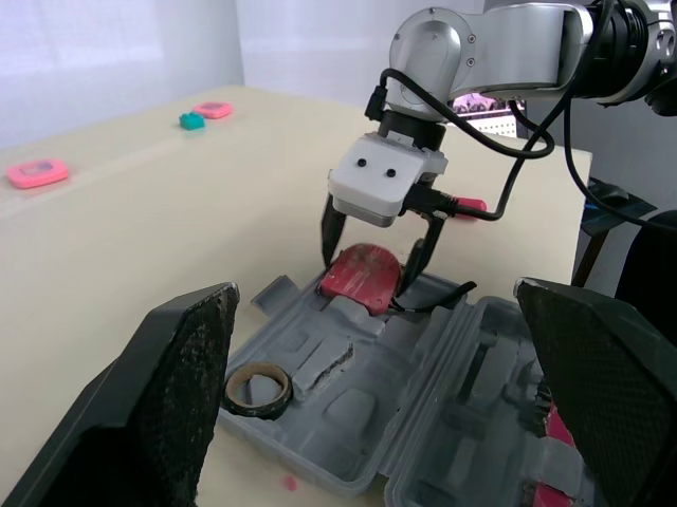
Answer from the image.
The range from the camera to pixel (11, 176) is 51.5 cm.
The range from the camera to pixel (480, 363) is 28.6 cm.
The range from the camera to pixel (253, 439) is 23.9 cm.
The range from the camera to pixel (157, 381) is 6.0 cm.
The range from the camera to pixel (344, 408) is 25.5 cm.
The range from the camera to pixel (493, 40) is 24.4 cm.
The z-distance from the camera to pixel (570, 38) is 24.3 cm.
